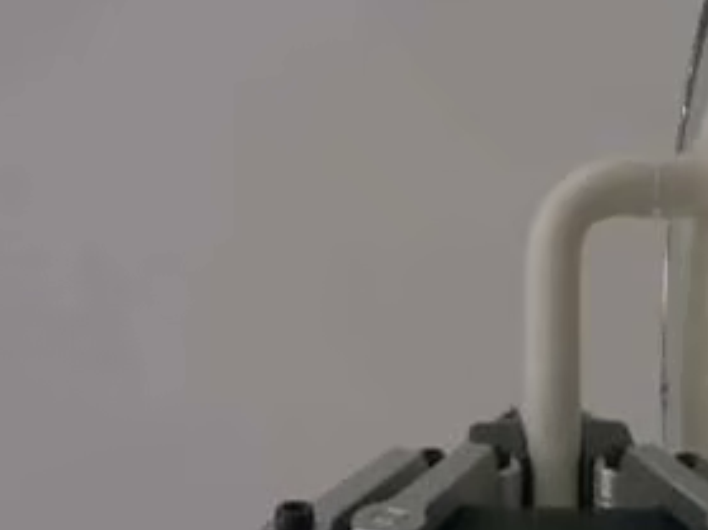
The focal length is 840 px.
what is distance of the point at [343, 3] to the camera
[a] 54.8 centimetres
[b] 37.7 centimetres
a
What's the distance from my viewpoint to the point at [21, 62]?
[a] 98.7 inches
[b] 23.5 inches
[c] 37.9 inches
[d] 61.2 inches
b
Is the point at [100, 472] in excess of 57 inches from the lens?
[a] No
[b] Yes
a
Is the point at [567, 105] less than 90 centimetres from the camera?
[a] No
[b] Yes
b
